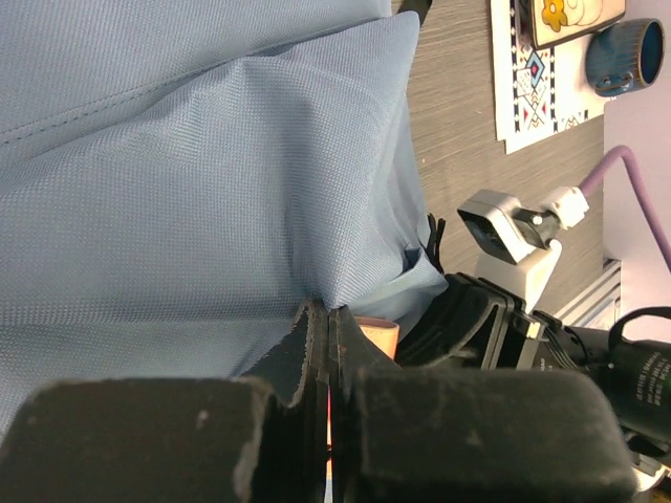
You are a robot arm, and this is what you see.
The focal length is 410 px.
The z-distance from the camera to the spot at column 509, row 191 is 19.2 inches.
The spot at column 229, row 455 lies at roughly 1.2 inches from the camera.
The spot at column 111, row 240 appears at a camera distance of 5.5 inches.
Measured in 3D, the distance from the spot at column 111, row 240 to the spot at column 640, row 72 is 23.7 inches.
The spot at column 78, row 420 lies at roughly 1.2 inches from the camera.
